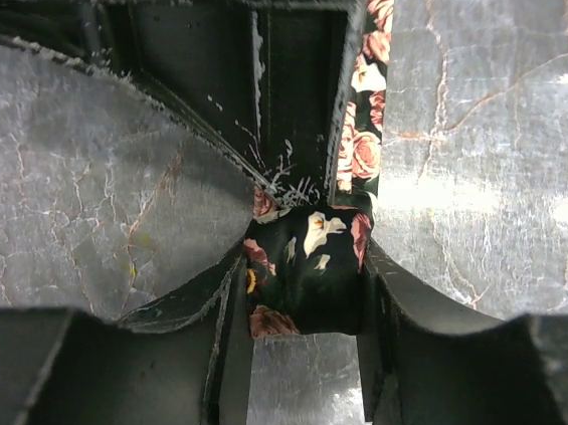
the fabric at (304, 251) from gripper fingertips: 36mm.
